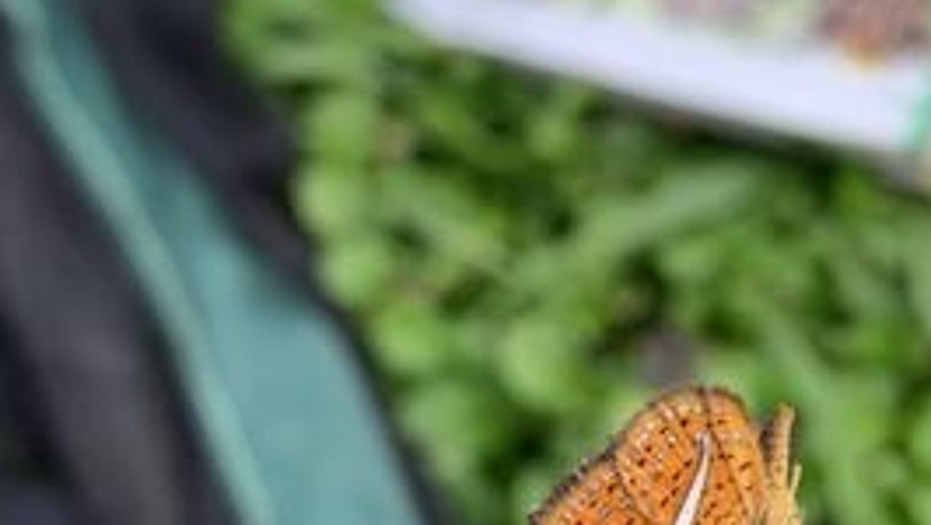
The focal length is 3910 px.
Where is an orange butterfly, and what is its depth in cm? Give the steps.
Pixel: (652, 495)
Endpoints: (551, 491), (799, 523)
Apparent size = √((799 − 551)² + (523 − 491)²) = 250 px
Actual size ≈ 1.3 cm
Distance from the camera = focal length × actual size ÷ apparent size = 3910 × 1.3 ÷ 250 = 20.3 cm
